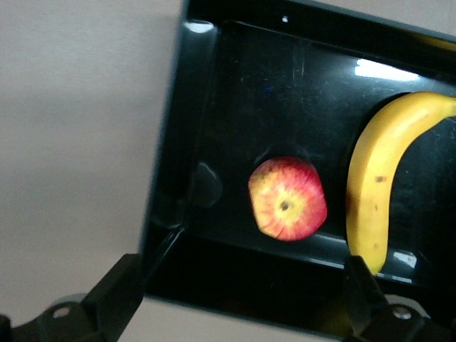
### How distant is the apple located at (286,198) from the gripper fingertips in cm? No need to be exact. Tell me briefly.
The separation between the fingertips and the apple located at (286,198) measures 12 centimeters.

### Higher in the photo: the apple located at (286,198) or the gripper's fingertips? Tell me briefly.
In the photo, the apple located at (286,198) appears higher than the gripper's fingertips.

